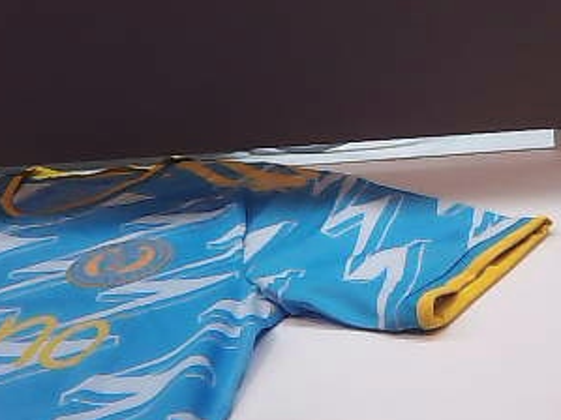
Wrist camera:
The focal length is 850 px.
For the log: distance between the surface at <149, 372> and the jersey at <4, 379>?
82 millimeters
Which is further off, the surface at <503, 285> or the surface at <107, 175>?
the surface at <107, 175>
Measure how much further back the surface at <109, 212> is relative to the surface at <42, 308>.
150 millimeters
What is the depth value of the jersey at <4, 379>?
512 millimeters
Is it the surface at <149, 372> or the surface at <70, 276> that's farther from the camera?
the surface at <70, 276>
How far from the camera would you say the surface at <130, 21> is?
713 millimeters
What's the as-the-crow-flies distance from the surface at <130, 21> to the surface at <107, 175>?
172 millimeters
